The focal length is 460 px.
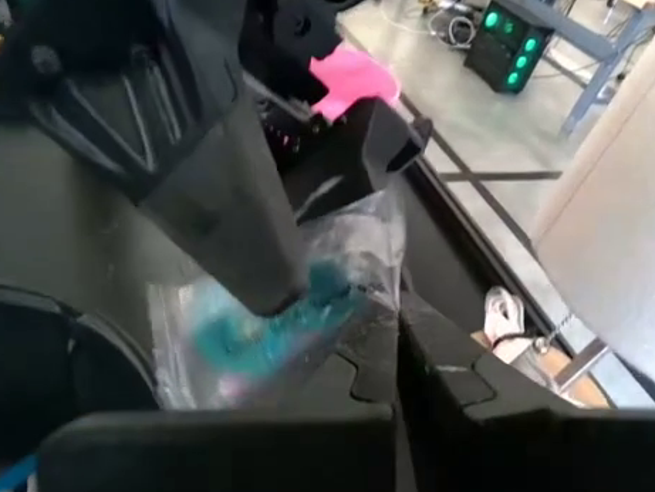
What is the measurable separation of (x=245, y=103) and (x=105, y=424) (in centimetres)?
7.7

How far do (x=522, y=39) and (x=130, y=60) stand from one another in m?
3.526

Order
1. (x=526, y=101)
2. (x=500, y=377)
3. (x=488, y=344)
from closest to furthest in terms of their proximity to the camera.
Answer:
1. (x=500, y=377)
2. (x=488, y=344)
3. (x=526, y=101)

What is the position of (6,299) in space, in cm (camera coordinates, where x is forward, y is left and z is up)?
(20.1, 13.7, -2.3)

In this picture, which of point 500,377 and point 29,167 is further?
point 29,167

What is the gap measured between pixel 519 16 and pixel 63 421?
3573 millimetres

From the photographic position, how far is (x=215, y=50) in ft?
0.319

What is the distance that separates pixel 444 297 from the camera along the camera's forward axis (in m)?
0.440

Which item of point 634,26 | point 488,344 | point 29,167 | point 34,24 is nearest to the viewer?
point 34,24

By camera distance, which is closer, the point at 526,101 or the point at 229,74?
the point at 229,74

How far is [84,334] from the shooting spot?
0.204 meters

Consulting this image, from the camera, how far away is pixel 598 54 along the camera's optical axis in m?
2.908

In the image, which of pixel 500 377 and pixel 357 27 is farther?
pixel 357 27

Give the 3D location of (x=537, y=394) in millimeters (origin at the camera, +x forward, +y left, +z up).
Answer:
(62, -29, -20)

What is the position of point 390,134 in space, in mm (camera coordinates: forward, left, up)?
(157, -21, 38)

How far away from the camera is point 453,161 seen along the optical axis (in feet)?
7.756

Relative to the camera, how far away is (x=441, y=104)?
2.831 m

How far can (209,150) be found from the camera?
96 millimetres

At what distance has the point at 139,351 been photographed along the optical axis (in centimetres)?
19.7

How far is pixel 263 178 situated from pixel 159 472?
0.066 m

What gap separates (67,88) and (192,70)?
0.028 m

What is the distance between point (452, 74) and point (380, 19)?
3.208 ft

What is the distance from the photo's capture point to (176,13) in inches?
3.64
